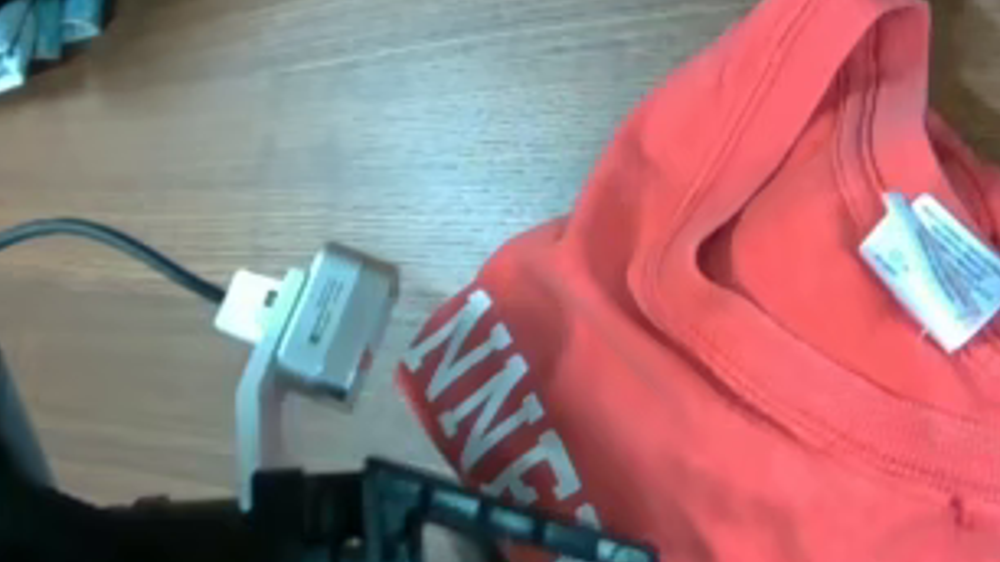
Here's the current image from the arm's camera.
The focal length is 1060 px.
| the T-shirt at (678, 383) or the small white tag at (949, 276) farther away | T-shirt |
